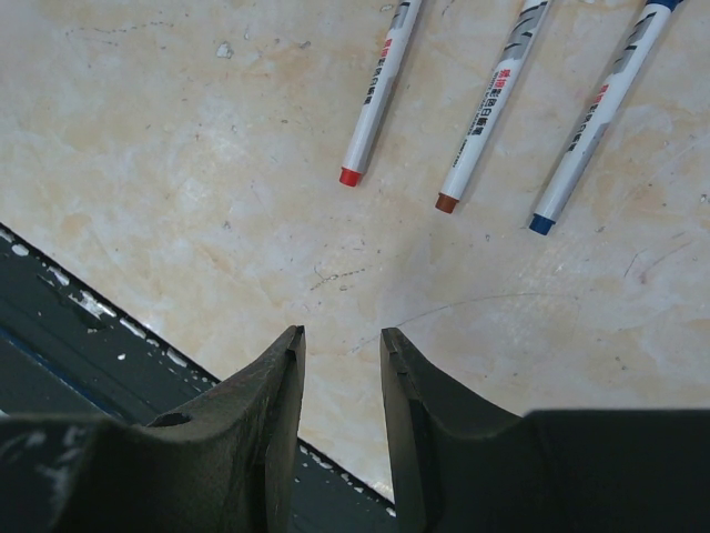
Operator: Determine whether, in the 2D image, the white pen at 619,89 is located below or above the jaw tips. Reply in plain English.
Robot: In the 2D image, the white pen at 619,89 is above the jaw tips.
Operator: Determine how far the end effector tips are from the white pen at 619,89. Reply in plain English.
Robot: The Euclidean distance from the gripper fingertips to the white pen at 619,89 is 15.1 cm.
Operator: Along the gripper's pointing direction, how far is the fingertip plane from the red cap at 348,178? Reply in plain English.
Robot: Moving straight along its axis, the tool tip reaches the level of the red cap at 348,178 after 9.0 cm.
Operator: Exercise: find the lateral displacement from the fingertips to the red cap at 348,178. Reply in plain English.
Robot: The lateral move that lines the hand up with the red cap at 348,178 is 0.1 cm right.
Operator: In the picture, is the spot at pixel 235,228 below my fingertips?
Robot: No.
